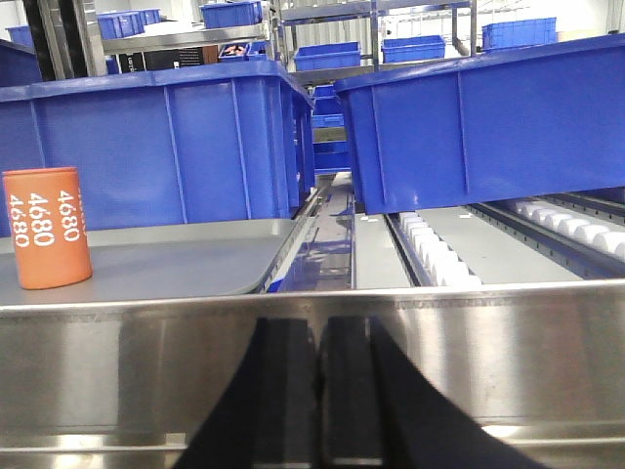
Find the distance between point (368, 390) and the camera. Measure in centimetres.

8.6 centimetres

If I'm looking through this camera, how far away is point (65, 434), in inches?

9.5 inches

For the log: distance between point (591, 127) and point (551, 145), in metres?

0.046 metres

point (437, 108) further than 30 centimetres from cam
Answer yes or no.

yes

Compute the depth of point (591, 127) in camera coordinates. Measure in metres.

0.561 metres

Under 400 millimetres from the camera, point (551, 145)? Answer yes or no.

no

